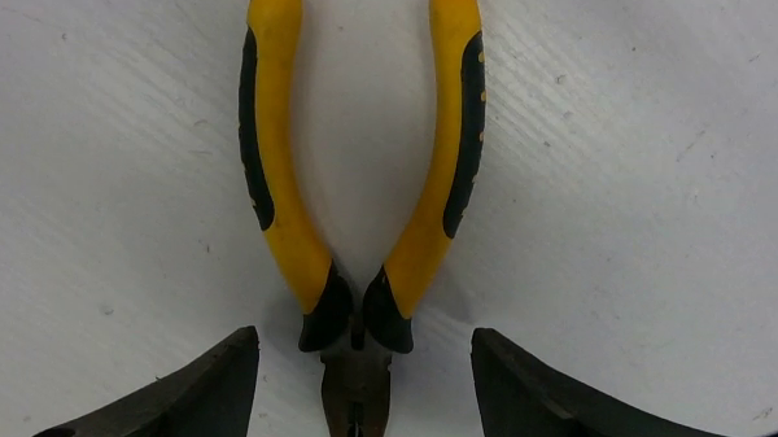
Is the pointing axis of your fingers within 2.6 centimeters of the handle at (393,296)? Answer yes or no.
Yes
